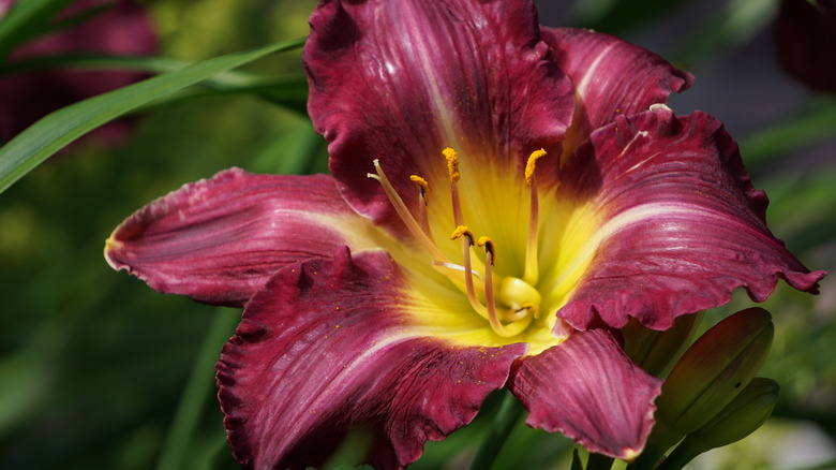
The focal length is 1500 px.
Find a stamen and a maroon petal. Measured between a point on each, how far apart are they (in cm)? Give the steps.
Stamen: pixel (532, 220), depth: about 29.8 cm
Maroon petal: pixel (232, 233), depth: about 29.2 cm
Offset across the image: about 5.9 cm
Depth offset = 29.8 - 29.2 = 0.6 cm
Total distance = sqrt(offset across the image^2 + depth offset^2) = sqrt(5.9^2 + 0.6^2) = 5.9 cm
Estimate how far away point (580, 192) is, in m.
0.295
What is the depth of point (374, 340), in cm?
27.6
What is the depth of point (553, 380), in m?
0.263
